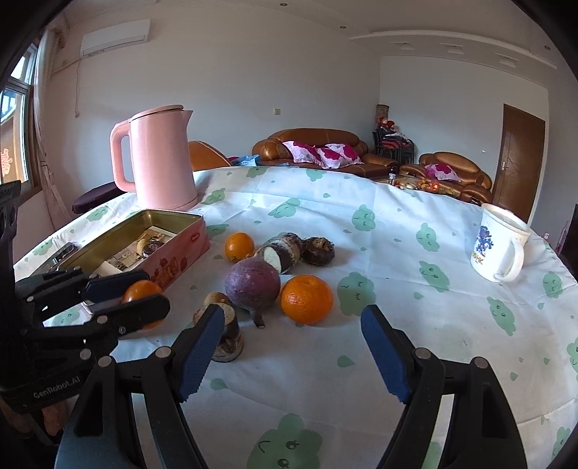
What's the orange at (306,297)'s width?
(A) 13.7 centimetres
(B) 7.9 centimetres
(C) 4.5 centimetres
C
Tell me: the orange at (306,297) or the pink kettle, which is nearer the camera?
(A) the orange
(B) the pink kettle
A
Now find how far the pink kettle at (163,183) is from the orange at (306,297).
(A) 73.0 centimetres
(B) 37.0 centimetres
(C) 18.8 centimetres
B
